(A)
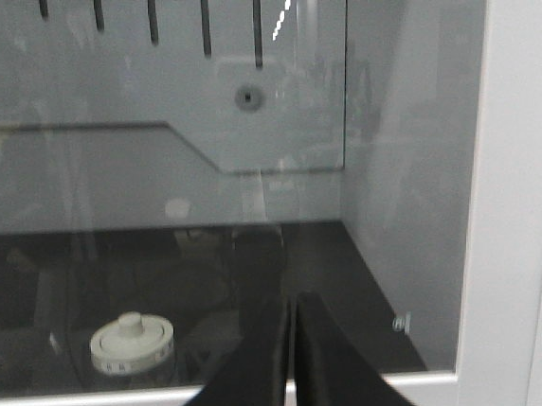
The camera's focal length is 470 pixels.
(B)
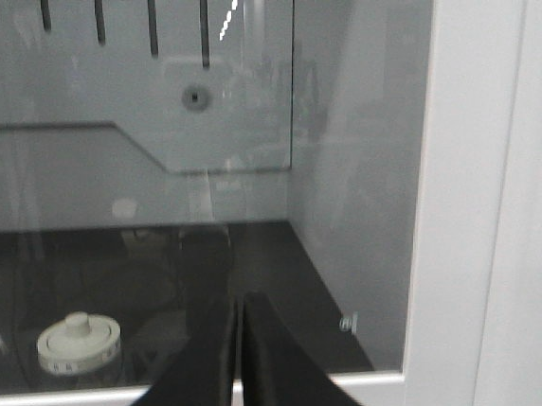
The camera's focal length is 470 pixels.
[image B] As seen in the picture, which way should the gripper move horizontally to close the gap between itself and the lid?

Left.

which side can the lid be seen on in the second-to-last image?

Left.

